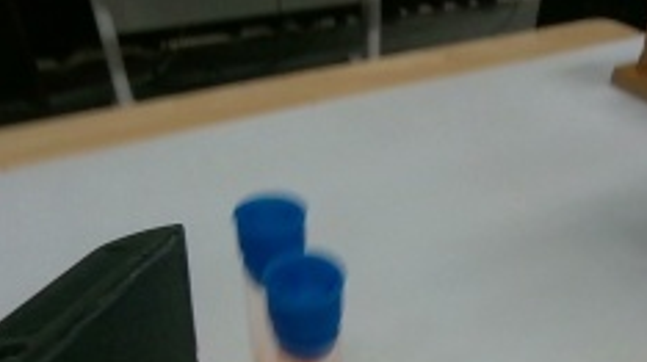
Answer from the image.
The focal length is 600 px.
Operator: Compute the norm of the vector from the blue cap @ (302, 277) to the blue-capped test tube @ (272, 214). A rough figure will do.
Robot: ~2 centimetres
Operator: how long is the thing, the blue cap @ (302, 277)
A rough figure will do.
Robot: ~2 centimetres
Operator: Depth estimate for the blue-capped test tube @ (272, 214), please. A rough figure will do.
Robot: ~14 centimetres
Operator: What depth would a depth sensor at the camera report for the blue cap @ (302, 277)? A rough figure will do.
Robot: ~12 centimetres
